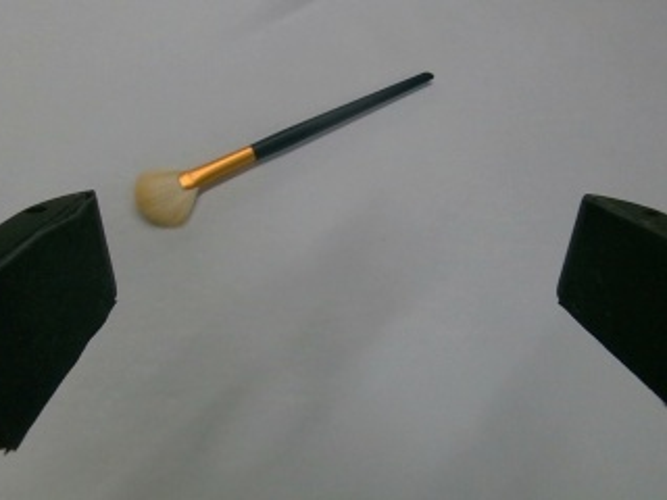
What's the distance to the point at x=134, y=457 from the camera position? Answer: 147 millimetres.
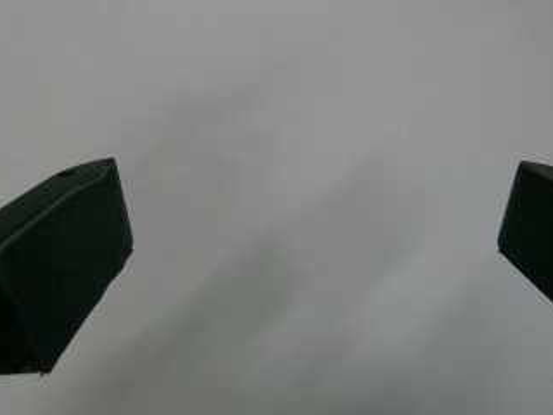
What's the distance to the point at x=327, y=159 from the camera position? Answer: 167 millimetres.
